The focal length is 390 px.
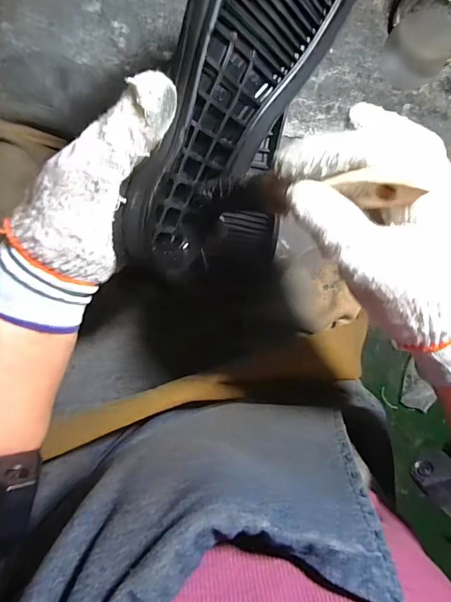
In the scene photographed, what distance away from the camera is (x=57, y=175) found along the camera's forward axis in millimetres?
201

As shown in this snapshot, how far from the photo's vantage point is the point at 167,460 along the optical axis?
0.255 meters

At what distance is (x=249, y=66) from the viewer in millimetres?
232

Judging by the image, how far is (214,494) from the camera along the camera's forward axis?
21.0 centimetres

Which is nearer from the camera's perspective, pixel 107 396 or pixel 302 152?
pixel 302 152

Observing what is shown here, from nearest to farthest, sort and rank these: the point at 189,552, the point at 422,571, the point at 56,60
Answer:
1. the point at 189,552
2. the point at 422,571
3. the point at 56,60

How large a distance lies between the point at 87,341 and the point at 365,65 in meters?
0.437

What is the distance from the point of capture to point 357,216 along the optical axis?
196 millimetres

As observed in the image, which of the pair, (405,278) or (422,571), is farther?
(422,571)

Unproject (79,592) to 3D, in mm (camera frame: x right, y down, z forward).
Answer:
(-65, 130, 196)

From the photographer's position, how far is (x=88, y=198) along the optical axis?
0.670 feet

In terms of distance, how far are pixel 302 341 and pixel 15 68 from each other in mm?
415

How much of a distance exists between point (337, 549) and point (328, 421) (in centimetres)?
13.2

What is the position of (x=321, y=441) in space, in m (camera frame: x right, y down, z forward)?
(0.074, 0.103, 0.300)

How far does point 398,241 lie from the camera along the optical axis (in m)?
0.194

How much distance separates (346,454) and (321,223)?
176mm

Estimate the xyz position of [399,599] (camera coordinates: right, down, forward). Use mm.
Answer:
(82, 138, 193)

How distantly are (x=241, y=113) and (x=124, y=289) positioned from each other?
0.245 m

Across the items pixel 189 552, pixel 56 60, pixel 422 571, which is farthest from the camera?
pixel 56 60

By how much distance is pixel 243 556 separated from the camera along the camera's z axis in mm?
217

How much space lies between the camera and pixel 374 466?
42.2cm

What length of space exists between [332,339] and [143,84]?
1.083ft

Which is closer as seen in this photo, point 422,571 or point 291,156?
point 291,156
